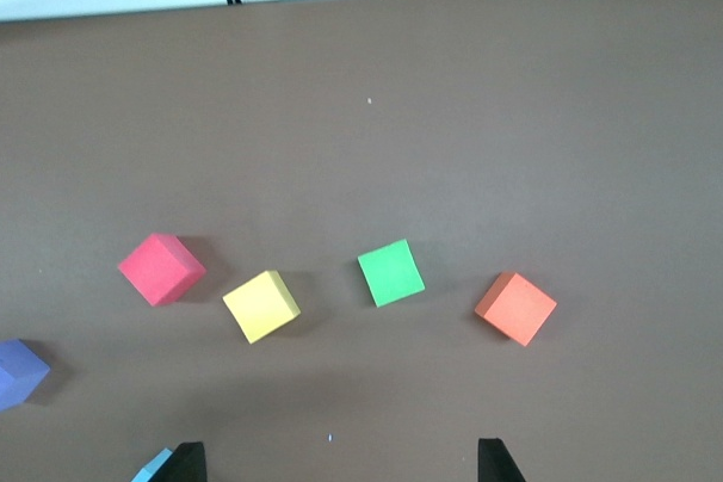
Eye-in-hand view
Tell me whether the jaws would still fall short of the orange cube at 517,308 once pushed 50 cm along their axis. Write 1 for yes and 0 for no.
0

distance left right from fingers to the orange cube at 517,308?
Right 17.7 cm

